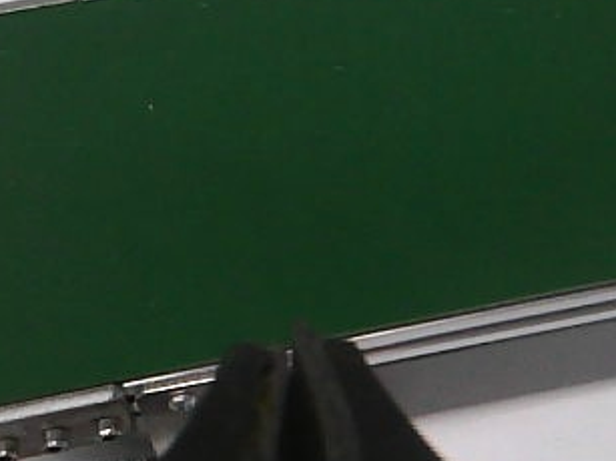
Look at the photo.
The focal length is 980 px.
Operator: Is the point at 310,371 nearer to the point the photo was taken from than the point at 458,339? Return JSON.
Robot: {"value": true}
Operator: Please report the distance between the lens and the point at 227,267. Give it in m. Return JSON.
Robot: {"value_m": 0.294}
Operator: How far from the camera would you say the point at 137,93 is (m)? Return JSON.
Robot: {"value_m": 0.330}
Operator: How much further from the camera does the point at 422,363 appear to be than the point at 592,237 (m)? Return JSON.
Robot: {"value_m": 0.055}
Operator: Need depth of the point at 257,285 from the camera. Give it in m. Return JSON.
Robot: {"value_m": 0.290}
